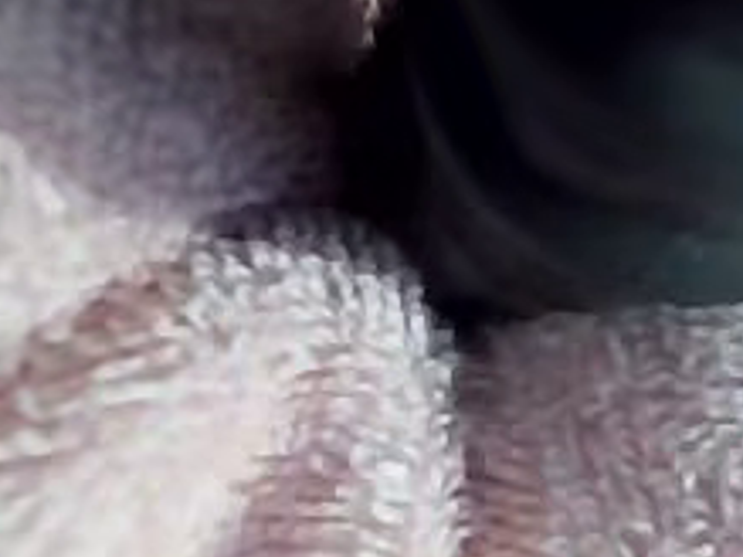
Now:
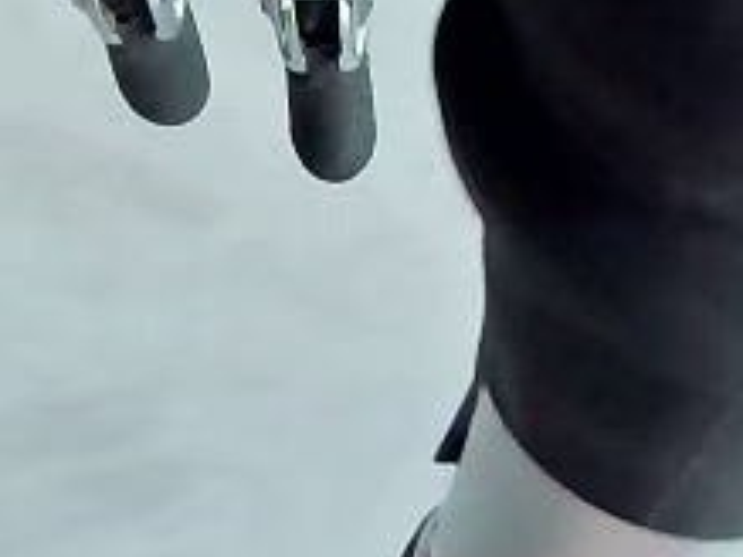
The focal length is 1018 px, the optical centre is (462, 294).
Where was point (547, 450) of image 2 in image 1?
on the gripper
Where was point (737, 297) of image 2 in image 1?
on the gripper
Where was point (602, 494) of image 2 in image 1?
on the gripper
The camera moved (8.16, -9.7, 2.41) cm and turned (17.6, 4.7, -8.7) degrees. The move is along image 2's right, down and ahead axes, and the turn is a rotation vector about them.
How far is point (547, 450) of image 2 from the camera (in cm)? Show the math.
Same point in image 1: it moves with the camera, so can't triangulate
Depth by eye ~ 9.6 cm
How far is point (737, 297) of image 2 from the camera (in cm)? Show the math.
Same point in image 1: it moves with the camera, so can't triangulate
Depth by eye ~ 7.3 cm
